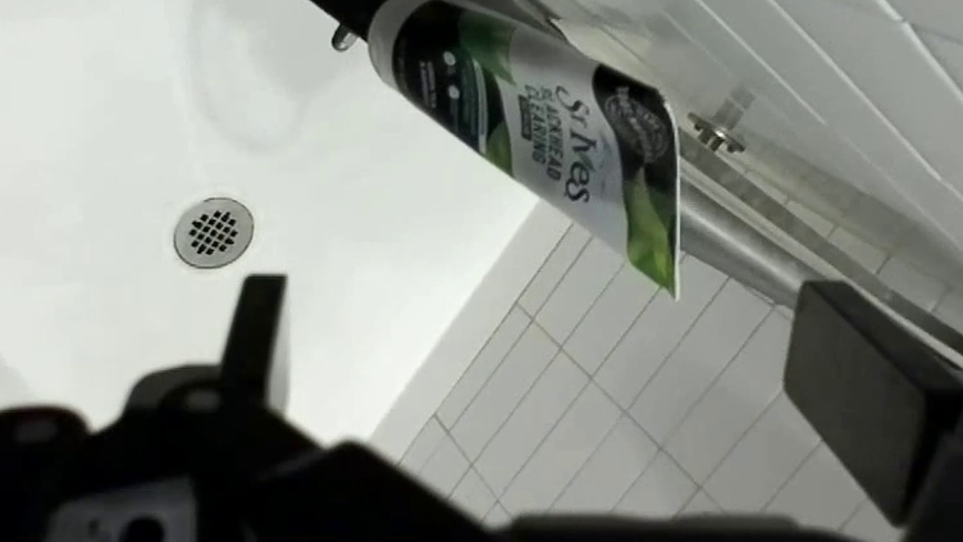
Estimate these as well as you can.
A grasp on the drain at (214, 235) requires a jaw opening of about 11.7 centimeters.
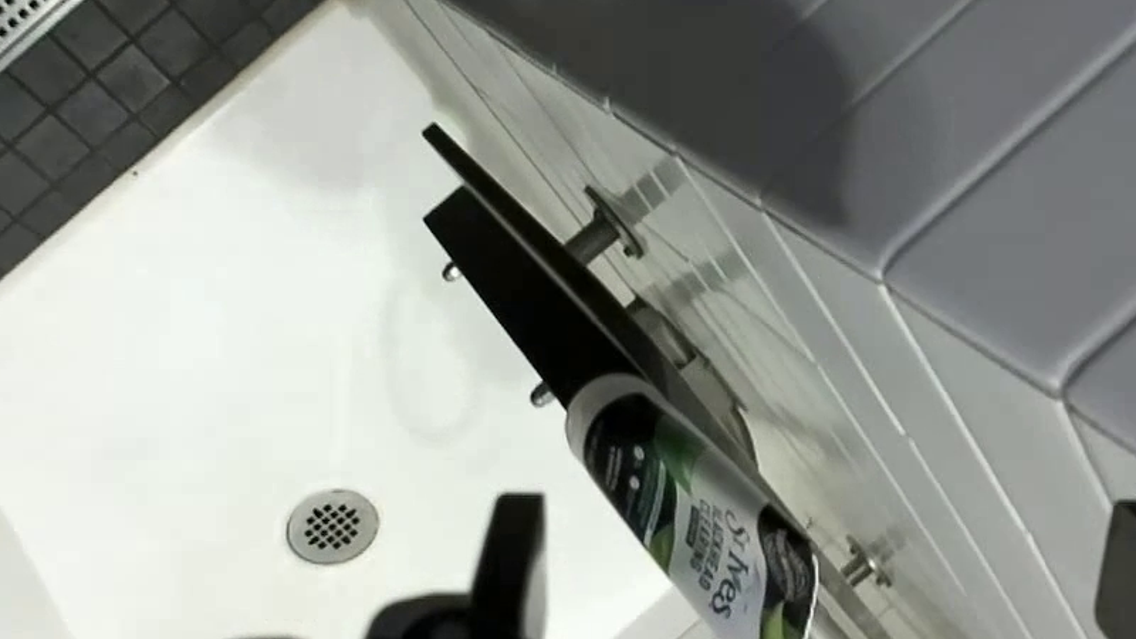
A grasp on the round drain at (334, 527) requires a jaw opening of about 11.8 centimeters.
